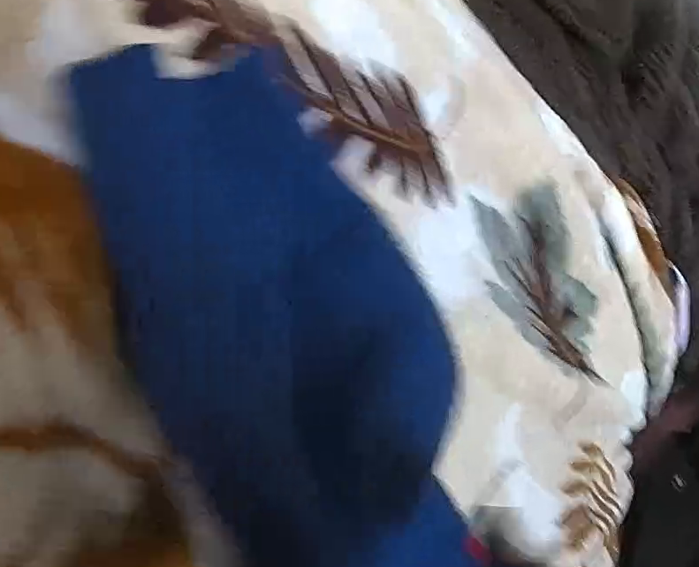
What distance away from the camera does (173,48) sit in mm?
134

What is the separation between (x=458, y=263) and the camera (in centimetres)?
22.8

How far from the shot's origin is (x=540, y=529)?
0.822 ft

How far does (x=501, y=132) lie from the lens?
274 mm

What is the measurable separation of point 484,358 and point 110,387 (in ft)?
0.551

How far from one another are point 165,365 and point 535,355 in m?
0.204

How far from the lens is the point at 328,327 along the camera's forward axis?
0.133 metres

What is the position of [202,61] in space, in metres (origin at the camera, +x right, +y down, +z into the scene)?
(-0.042, -0.064, 0.142)

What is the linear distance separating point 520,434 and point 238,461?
17.9 centimetres

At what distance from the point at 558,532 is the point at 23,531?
10.88 inches

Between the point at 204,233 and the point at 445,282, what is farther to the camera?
the point at 445,282

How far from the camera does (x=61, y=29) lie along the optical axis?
0.105 metres

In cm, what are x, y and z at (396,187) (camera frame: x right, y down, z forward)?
(1.7, -3.7, 20.7)

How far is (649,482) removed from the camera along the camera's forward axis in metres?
0.402

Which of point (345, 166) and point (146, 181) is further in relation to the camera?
point (345, 166)

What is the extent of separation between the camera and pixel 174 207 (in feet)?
0.365

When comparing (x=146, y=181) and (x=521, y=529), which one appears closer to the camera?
(x=146, y=181)

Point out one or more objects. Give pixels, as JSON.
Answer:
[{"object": "blue sleeve", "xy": [287, 369]}]
